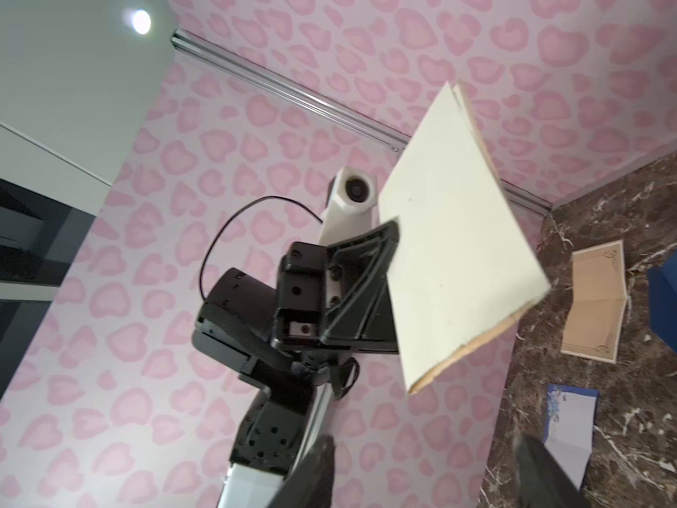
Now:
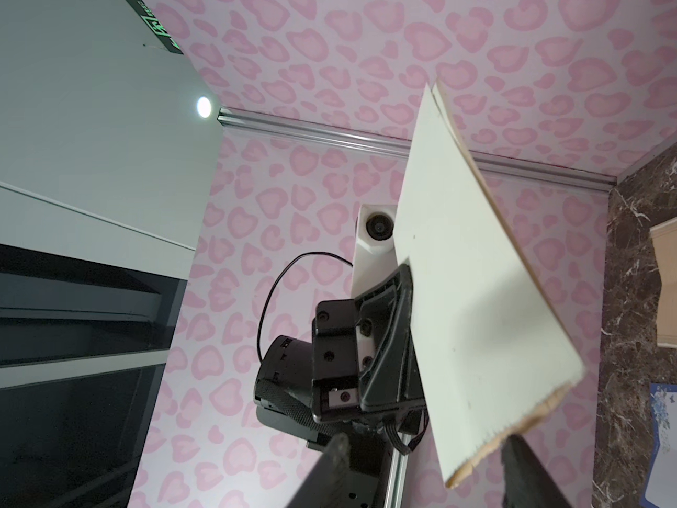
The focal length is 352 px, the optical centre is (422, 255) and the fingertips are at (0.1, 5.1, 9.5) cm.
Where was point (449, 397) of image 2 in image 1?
[427, 320]
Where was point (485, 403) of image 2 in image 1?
[465, 319]
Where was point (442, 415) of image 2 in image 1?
[411, 334]
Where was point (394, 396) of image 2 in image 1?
[353, 334]
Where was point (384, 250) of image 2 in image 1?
[357, 212]
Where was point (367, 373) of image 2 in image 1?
[334, 310]
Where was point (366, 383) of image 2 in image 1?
[332, 318]
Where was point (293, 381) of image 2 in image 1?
[242, 312]
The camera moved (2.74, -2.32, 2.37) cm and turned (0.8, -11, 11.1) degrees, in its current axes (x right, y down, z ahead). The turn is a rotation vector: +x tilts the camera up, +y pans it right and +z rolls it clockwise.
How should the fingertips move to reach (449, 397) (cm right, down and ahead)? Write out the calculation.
In image 1: (427, 320)
Lens distortion: small
With the camera's turn undone = (427, 320) rotated by (-0.8, 11, -11.1) degrees = (509, 318)
Disparity in y = 318 - 397 = -79 px
Pixels from centre = 318 - 255 = 63 px
Depth = (focal length * move down - pixels from centre * move ahead) / disparity = (352 * (-2.32) - 63 * 2.37) / (-79) = (-816.64 - 149.31) / (-79) = -965.95 / (-79) = 12.2 cm
Right of the camera ~ 0.9 cm
Down from the camera ~ 4.6 cm
Offset = (right, down, depth) - fingertips = (0.9, 4.6, 12.2) - (0.1, 5.1, 9.5) = (0.8, -0.5, 2.7) cm
Between the fingers? no
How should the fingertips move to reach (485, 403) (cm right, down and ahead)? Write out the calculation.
In image 1: (465, 319)
Lens distortion: small
With the camera's turn undone = (465, 319) rotated by (-0.8, 11, -11.1) degrees = (549, 310)
Disparity in y = 310 - 403 = -93 px
Pixels from centre = 310 - 255 = 55 px
Depth = (focal length * move down - pixels from centre * move ahead) / disparity = (352 * (-2.32) - 55 * 2.37) / (-93) = (-816.64 - 130.35) / (-93) = -946.99 / (-93) = 10.2 cm
Right of the camera ~ 1.8 cm
Down from the camera ~ 4.0 cm
Offset = (right, down, depth) - fingertips = (1.8, 4.0, 10.2) - (0.1, 5.1, 9.5) = (1.7, -1.1, 0.7) cm
Between the fingers? maybe
